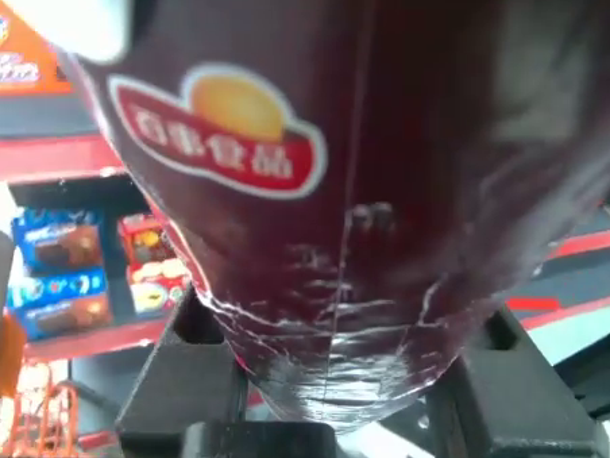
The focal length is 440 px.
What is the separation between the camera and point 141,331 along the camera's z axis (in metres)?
0.698

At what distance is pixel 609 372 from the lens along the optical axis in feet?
1.405

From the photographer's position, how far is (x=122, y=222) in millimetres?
700

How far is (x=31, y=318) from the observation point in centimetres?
61.0
